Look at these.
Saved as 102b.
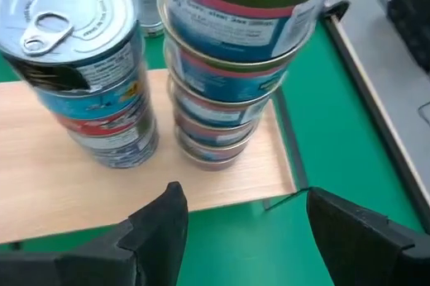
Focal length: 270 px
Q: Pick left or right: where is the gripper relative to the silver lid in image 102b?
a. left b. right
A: b
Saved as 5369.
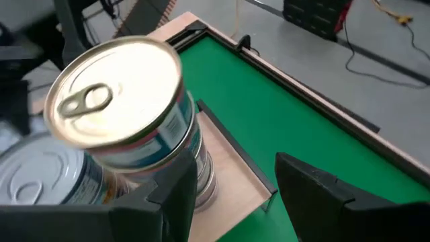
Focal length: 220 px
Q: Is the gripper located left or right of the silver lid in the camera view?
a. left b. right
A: b
